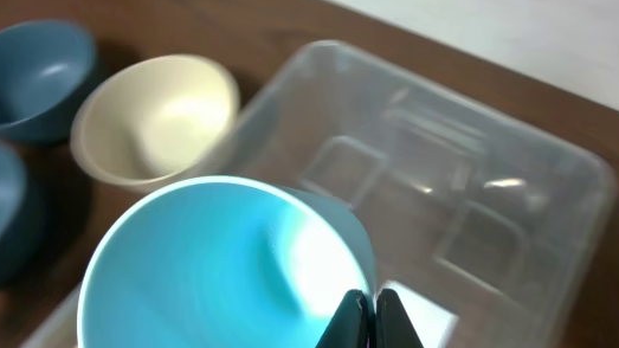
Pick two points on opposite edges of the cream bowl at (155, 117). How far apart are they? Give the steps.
Real size ~ 16.9 cm
Endpoints: (106, 182), (201, 57)
Apparent size = sqrt((201 - 106)**2 + (182 - 57)**2) = 157 px
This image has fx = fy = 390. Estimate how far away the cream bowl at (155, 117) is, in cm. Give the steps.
Distance from the camera = focal length * real size / apparent size = 390 * 16.9 / 157 = 42.0 cm
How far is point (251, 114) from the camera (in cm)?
31.8
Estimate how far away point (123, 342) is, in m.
0.11
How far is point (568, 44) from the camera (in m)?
0.42
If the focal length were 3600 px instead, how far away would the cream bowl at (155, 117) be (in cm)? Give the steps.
Distance from the camera = focal length * real size / apparent size = 3600 * 16.9 / 157 = 387.5 cm
